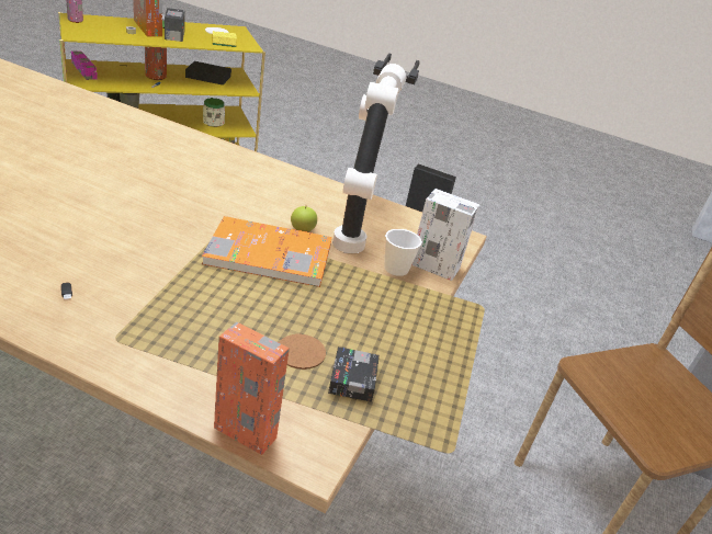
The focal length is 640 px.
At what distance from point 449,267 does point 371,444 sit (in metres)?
0.94

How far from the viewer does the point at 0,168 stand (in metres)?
1.46

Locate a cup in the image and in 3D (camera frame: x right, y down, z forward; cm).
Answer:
(398,256), at (8.9, -2.3, 133.3)

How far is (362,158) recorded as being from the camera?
1334mm

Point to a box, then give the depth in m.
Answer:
[444,234], 1.342 m

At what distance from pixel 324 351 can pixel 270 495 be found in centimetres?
93.9

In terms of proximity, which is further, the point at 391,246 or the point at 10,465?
the point at 10,465

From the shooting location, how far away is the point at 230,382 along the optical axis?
0.89m

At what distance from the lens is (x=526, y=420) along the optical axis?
230.8 centimetres

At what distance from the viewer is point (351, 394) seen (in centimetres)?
104.7

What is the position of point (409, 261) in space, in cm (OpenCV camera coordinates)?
(11.3, -1.2, 134.9)

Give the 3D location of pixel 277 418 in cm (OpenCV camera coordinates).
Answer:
(-11.4, 21.8, 92.5)

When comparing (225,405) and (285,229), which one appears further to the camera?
(285,229)

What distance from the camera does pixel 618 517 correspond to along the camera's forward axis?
170.6 cm

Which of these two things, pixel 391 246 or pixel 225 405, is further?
pixel 391 246

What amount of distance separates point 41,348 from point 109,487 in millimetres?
951

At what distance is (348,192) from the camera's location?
52.69 inches

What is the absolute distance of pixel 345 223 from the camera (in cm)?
138.9

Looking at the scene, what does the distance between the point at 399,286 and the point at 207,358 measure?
44.2cm
